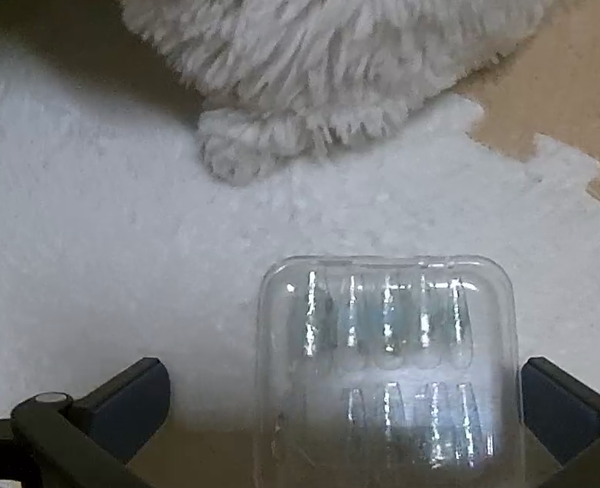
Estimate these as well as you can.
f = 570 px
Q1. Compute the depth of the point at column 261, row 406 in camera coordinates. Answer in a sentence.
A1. The depth is 16.0 centimetres.

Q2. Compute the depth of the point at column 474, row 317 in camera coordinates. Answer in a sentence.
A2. The depth is 15.8 centimetres.

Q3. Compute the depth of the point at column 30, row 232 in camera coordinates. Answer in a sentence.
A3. The depth is 19.0 centimetres.

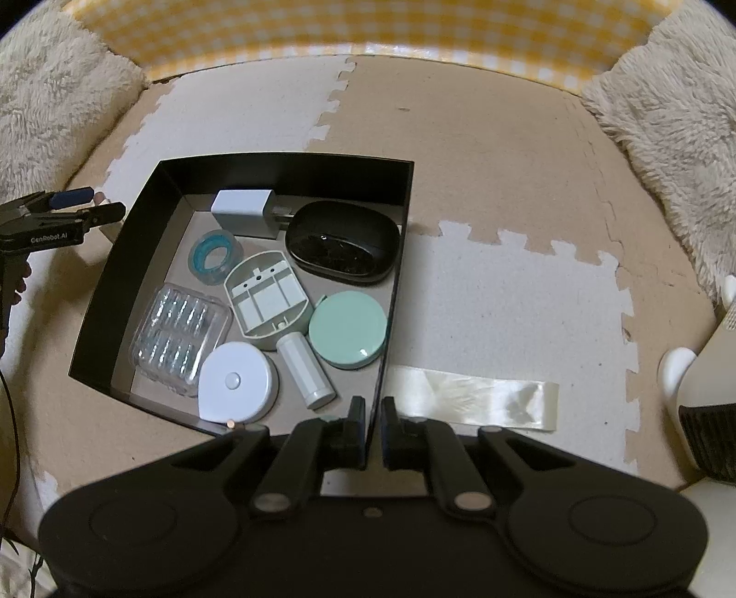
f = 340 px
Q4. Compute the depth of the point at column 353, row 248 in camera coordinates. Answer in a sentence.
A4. The depth is 22.0 centimetres.

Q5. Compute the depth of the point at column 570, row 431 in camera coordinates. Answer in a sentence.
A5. The depth is 20.1 centimetres.

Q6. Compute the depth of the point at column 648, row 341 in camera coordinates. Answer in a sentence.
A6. The depth is 22.0 centimetres.

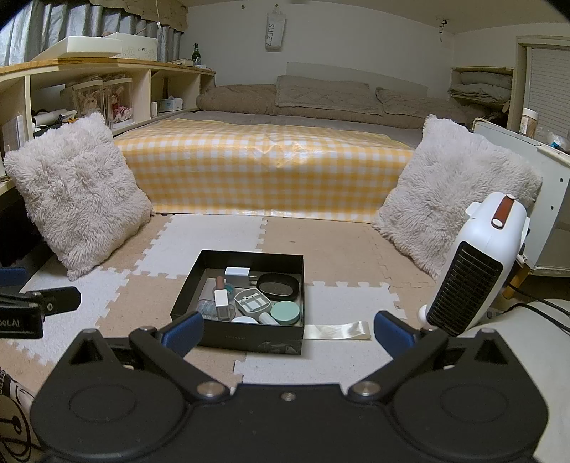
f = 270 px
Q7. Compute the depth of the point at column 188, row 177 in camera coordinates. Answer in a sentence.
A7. The depth is 70.1 centimetres.

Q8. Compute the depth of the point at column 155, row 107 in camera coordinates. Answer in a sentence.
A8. The depth is 104.3 centimetres.

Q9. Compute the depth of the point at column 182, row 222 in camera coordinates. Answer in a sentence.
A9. The depth is 73.1 centimetres.

